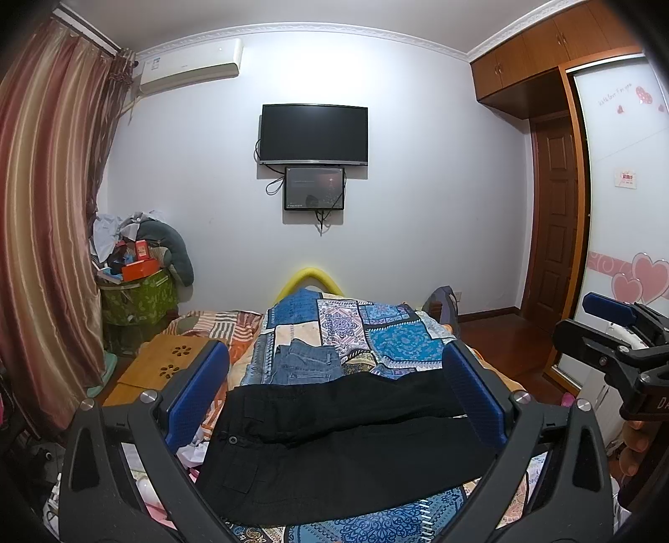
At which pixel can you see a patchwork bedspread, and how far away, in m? (x=376, y=334), 0.91 m
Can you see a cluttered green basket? yes
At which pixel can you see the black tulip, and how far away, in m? not found
